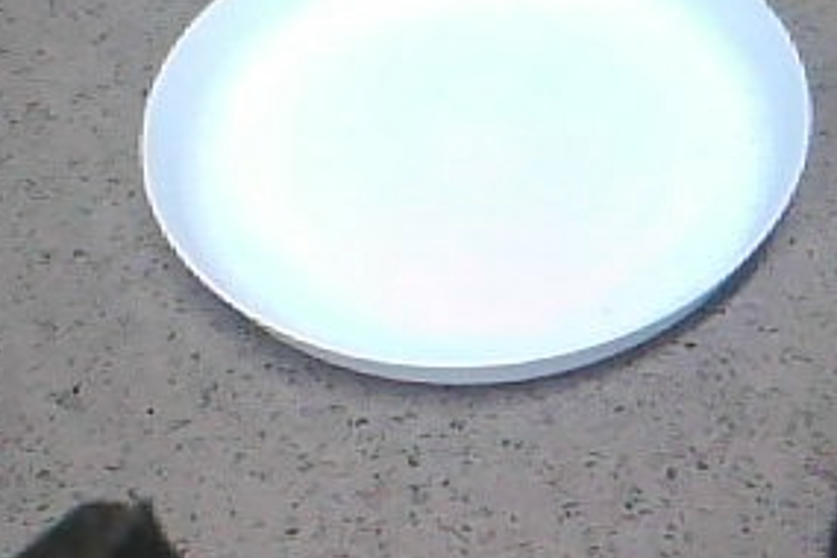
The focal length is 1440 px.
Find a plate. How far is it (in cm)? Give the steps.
Pixel: (468, 142)
Endpoints: (144, 172), (811, 111)
Span in the image = sqrt((811 - 144)^2 + (172 - 111)^2) = 670 px
Real span: about 18.0 cm
Distance from the camera = focal length * real span / span in the image = 1440 * 18.0 / 670 = 38.7 cm
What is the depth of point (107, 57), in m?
0.451
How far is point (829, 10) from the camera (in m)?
0.444
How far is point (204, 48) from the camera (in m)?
0.423
